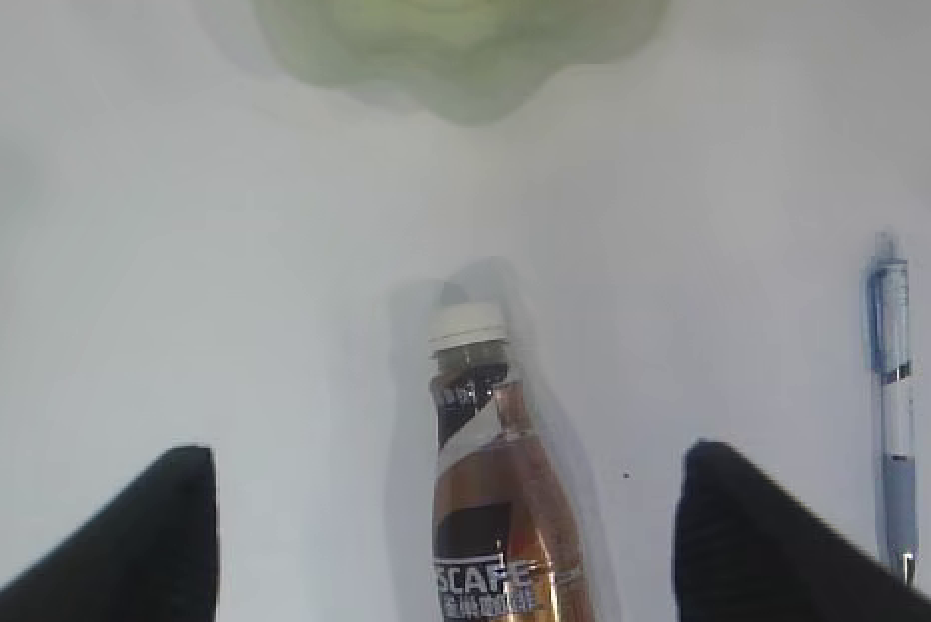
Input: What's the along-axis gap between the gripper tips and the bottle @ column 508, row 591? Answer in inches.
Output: 7.5 in
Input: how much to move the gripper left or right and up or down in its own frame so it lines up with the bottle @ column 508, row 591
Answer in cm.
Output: 2.6 cm to the right, then 16.9 cm down
